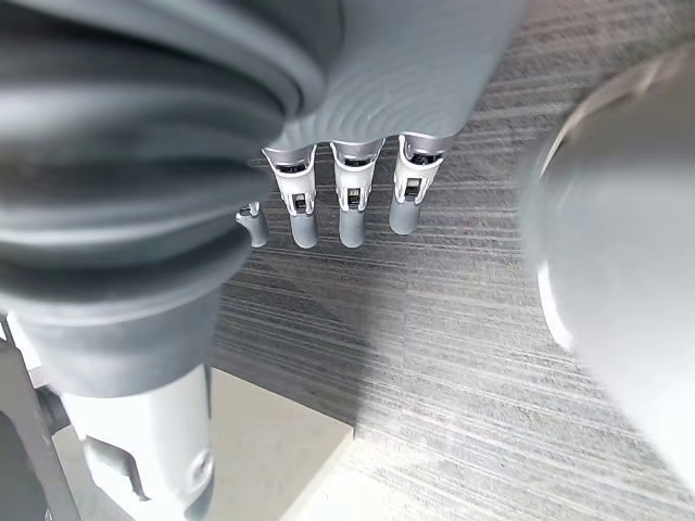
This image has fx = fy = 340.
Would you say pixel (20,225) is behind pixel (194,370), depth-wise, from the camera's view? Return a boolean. False
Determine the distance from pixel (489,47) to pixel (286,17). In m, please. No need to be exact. About 0.05 m
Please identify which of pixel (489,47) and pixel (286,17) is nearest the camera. Pixel (286,17)
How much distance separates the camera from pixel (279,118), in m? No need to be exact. About 0.06 m
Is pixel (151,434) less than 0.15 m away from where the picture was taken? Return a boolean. True
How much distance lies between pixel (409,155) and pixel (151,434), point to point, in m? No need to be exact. About 0.14 m
